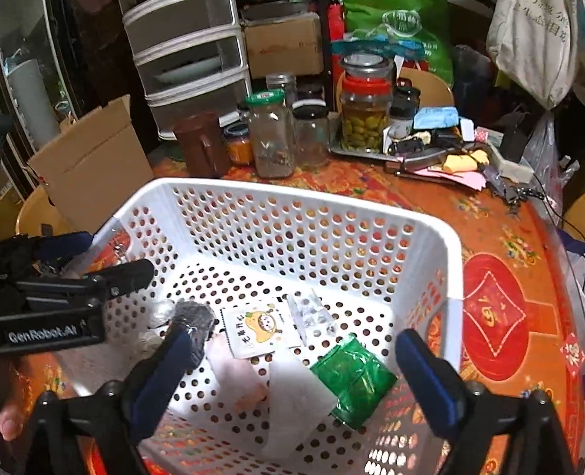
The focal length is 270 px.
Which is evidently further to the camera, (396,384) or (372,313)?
(372,313)

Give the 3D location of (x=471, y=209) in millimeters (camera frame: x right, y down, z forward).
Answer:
(289, -51, 360)

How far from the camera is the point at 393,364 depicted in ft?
0.681

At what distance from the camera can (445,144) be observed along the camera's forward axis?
1.332ft

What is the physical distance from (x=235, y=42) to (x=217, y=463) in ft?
2.076

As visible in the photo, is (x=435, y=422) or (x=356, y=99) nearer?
(x=435, y=422)

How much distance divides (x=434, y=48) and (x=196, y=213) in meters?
0.899

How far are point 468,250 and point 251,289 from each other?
0.952 ft

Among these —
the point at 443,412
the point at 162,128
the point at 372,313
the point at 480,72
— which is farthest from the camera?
the point at 480,72

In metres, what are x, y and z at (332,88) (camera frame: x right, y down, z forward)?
(0.140, -0.529, 0.834)

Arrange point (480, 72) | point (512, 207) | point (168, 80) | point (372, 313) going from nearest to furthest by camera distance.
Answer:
1. point (372, 313)
2. point (512, 207)
3. point (168, 80)
4. point (480, 72)

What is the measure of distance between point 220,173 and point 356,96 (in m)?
0.282

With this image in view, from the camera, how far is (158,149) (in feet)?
2.100

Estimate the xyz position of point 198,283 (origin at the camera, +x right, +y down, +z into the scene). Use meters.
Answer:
(-0.114, 0.054, 0.305)

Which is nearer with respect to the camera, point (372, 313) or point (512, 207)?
point (372, 313)

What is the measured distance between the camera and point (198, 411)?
0.654 feet

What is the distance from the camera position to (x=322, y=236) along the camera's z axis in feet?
0.783

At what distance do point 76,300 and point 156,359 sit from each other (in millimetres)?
54

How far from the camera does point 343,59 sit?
42.6cm

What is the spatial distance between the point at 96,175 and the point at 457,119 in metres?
0.678

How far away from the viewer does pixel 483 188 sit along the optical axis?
1.292 ft

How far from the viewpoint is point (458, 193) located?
15.30 inches

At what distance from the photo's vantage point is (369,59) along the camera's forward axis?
1.320 feet
